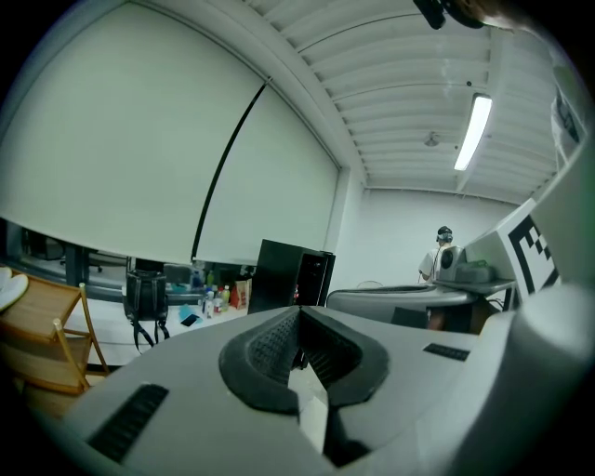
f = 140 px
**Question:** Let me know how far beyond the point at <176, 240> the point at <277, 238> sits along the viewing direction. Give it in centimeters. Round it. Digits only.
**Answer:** 68

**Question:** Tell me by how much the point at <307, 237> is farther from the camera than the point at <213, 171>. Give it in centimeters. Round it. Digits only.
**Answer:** 95

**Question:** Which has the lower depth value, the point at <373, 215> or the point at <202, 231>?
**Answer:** point at <202, 231>

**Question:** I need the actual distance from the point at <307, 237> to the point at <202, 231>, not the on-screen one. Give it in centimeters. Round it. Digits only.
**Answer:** 121

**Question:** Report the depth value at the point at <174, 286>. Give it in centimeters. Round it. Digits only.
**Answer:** 96

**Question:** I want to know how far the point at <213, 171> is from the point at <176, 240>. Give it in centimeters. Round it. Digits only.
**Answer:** 52

